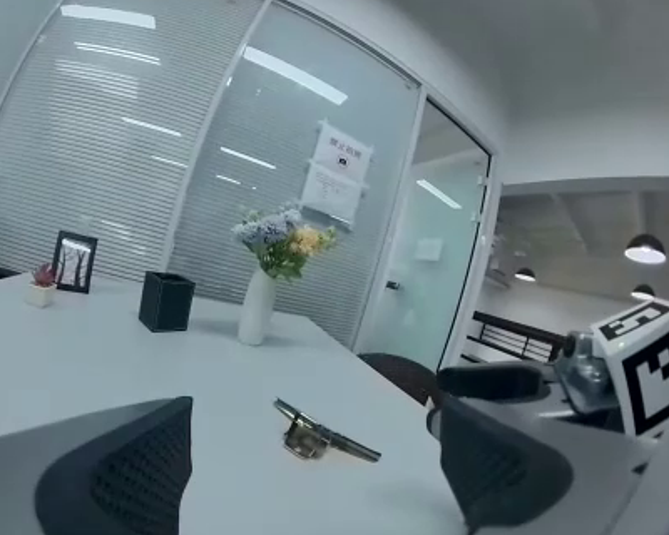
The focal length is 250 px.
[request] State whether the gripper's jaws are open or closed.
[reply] The gripper's jaws are open.
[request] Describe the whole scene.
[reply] A white table holds a vase of blue and yellow flowers, a black square container, a small framed picture, a little potted plant and a shiny metallic object. Behind it are glass partitions with blinds, some posted paper notices and a glass door. Two dark gripper jaws show at the bottom of the view, and hanging lamps are visible on the right.
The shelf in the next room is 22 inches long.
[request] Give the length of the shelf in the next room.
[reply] 22 inches
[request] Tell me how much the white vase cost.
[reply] Can't tell from the photo.
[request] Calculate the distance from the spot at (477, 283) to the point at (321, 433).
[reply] Just about 79.8 inches.
